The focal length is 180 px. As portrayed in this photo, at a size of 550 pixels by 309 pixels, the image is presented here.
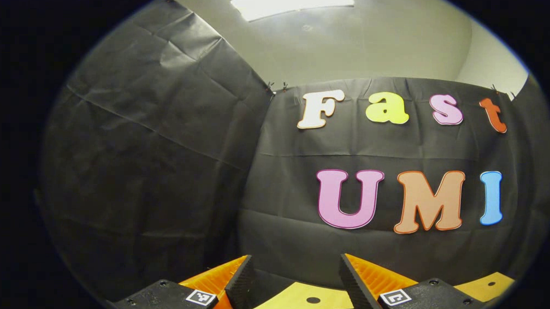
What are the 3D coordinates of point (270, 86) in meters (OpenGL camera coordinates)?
(-0.052, 0.594, -1.243)

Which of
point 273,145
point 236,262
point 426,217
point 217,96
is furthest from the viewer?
point 273,145

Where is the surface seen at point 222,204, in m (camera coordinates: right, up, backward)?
(-0.249, -0.254, -0.748)

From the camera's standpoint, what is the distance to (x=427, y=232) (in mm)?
421

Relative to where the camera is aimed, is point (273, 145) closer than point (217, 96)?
No

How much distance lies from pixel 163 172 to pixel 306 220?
60.1 centimetres

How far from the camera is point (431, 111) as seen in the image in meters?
0.53

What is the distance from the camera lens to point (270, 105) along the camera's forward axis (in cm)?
120.8

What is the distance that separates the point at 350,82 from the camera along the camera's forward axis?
0.88m

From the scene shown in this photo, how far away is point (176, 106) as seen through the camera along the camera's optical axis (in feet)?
1.76

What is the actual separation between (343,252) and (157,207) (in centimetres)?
72.5

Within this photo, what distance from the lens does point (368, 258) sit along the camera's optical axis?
19.85 inches

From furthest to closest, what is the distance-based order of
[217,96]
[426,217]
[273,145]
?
1. [273,145]
2. [217,96]
3. [426,217]

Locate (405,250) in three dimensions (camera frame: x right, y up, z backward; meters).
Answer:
(0.517, -0.431, -0.445)

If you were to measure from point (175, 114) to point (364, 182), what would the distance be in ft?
2.52

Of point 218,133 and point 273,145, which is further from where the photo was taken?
point 273,145

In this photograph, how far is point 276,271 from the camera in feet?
2.14

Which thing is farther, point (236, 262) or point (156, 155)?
point (156, 155)

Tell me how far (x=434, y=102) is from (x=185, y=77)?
108.8 centimetres

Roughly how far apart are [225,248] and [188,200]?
35.9 cm

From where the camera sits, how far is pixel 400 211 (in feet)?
1.66

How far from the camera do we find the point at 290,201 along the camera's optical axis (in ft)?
2.51

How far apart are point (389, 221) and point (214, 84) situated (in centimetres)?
100.3
